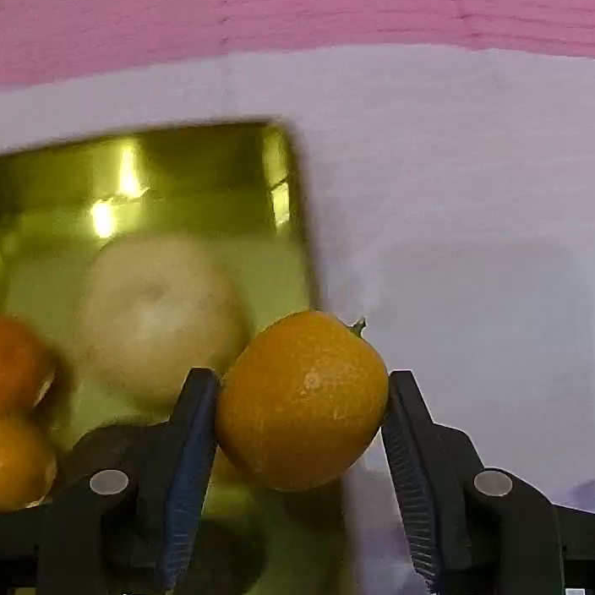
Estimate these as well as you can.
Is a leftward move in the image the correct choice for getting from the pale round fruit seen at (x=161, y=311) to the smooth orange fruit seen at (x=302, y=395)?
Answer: no
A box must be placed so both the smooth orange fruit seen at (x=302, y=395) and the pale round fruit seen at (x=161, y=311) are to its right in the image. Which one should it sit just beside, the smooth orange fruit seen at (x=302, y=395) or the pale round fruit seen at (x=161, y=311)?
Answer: the pale round fruit
